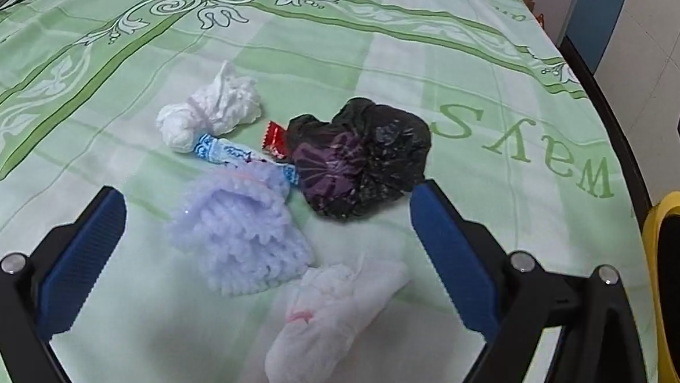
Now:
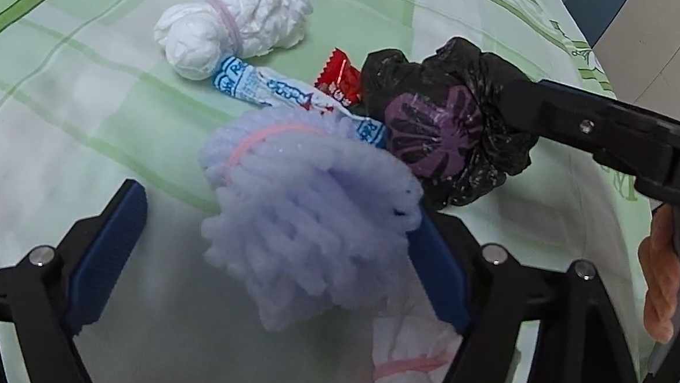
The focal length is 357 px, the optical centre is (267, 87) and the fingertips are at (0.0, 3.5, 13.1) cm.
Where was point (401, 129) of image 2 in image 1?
[302, 165]
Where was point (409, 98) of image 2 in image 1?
[305, 145]
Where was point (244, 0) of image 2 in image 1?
[209, 98]
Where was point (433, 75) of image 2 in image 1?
[330, 127]
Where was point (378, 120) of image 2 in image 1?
[291, 163]
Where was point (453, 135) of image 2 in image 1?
[336, 166]
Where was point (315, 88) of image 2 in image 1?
[259, 148]
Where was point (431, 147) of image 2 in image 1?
[322, 174]
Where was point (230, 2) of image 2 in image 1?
[200, 100]
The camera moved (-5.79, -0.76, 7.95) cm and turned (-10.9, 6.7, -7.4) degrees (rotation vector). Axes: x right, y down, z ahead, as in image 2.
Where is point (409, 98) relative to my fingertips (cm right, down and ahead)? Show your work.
Same point in image 1: (305, 145)
Lens distortion: small
Without the rotation = (305, 145) rotated by (10.9, -6.7, 7.4) degrees = (260, 78)
Disparity in x = 260 - 409 = -149 px
Pixels from centre = 260 - 267 = -7 px
Depth = (focal length × move right - pixels from centre × move ahead) / disparity = (357 × (-5.79) - (-7) × 7.95) / (-149) = (-2067.03 - (-55.65)) / (-149) = -2011.38 / (-149) = 13.5 cm
Right of the camera ≈ 5.7 cm
Down from the camera ≈ 0.4 cm
From the fingertips = (right, down, depth) - fingertips = (5.7, 0.4, 13.5) - (0.0, 3.5, 13.1) = (5.7, -3.1, 0.4) cm
Between the fingers? no
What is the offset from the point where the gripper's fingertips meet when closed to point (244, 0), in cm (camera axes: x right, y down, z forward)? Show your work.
Same point in image 1: (209, 98)
Lens distortion: small
Without the rotation = (209, 98) rotated by (10.9, -6.7, 7.4) degrees = (167, 18)
Disparity in x = 167 - 244 = -77 px
Pixels from centre = 167 - 267 = -100 px
Depth = (focal length × move right - pixels from centre × move ahead) / disparity = (357 × (-5.79) - (-100) × 7.95) / (-77) = (-2067.03 - (-795)) / (-77) = -1272.03 / (-77) = 16.5 cm
Right of the camera ≈ -1.1 cm
Down from the camera ≈ -4.2 cm
From the fingertips = (right, down, depth) - fingertips = (-1.1, -4.2, 16.5) - (0.0, 3.5, 13.1) = (-1.1, -7.7, 3.4) cm
Between the fingers? no
